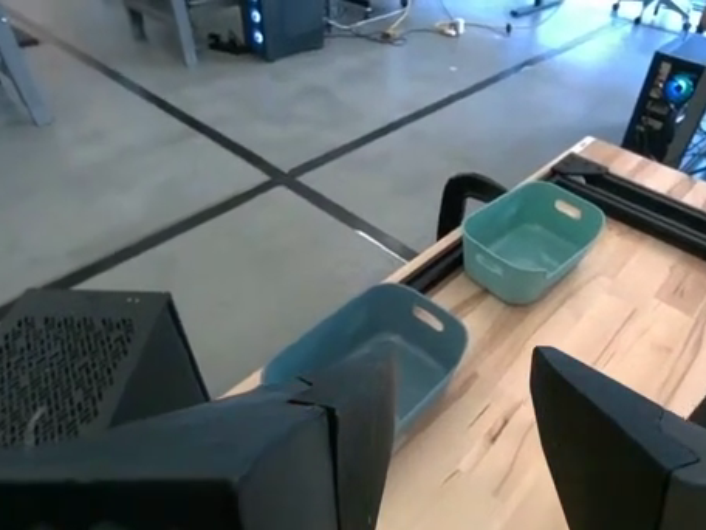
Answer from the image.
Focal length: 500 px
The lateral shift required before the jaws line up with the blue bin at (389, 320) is 3.7 centimeters to the left.
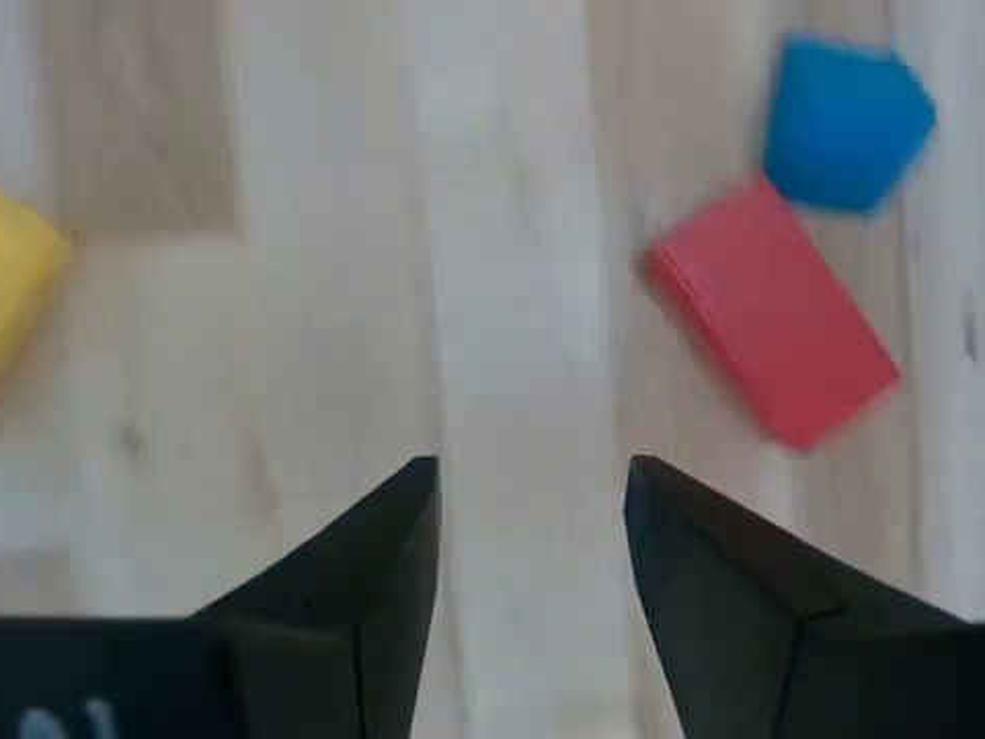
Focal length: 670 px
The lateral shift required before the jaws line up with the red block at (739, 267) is 4.8 centimeters to the right.
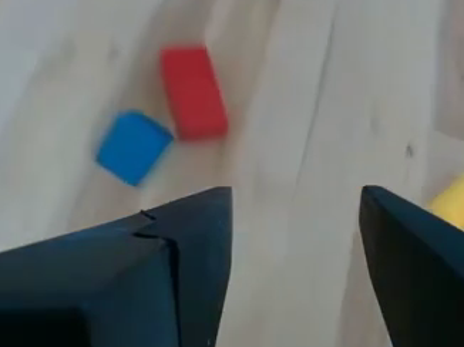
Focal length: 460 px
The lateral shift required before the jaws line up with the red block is 5.3 centimeters to the left.
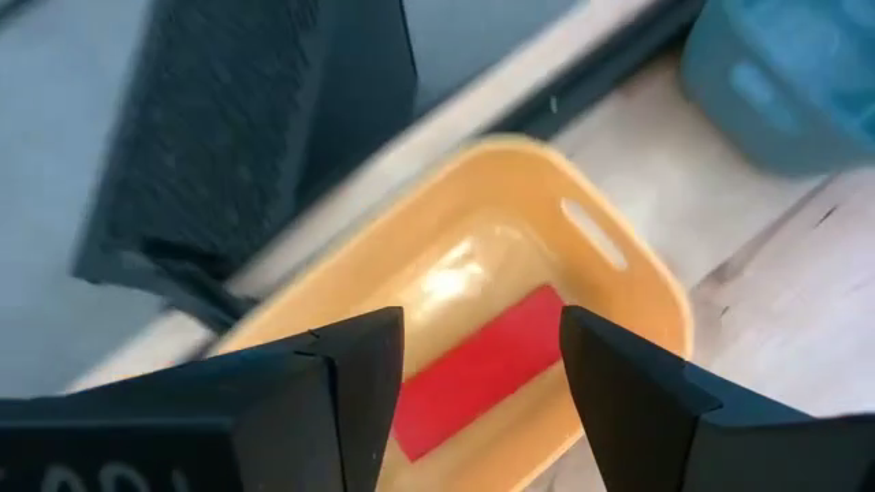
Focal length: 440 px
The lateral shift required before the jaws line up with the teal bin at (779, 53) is 11.0 centimeters to the right.
